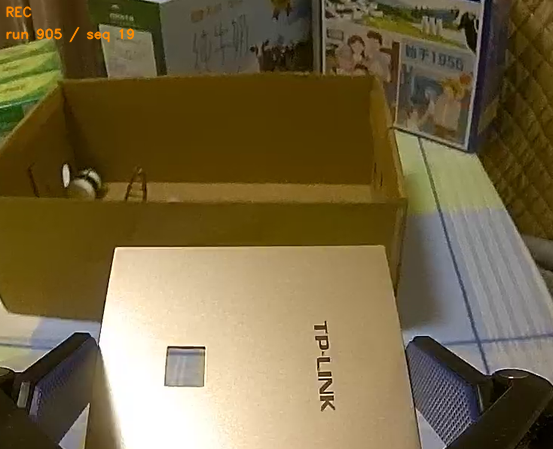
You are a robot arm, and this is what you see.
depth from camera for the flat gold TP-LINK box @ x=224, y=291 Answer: The depth is 148 mm.
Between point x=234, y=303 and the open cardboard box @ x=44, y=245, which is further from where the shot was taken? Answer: The open cardboard box @ x=44, y=245 is further away.
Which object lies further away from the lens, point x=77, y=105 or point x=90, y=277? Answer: I think point x=77, y=105.
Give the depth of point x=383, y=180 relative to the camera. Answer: 461 mm from the camera.
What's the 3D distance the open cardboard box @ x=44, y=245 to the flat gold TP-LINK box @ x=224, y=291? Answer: Best guess: 302 mm.
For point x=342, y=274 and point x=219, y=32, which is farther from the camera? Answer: That would be point x=219, y=32.
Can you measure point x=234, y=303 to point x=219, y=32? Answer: They're about 510 mm apart.
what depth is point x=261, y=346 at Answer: 136 mm from the camera.
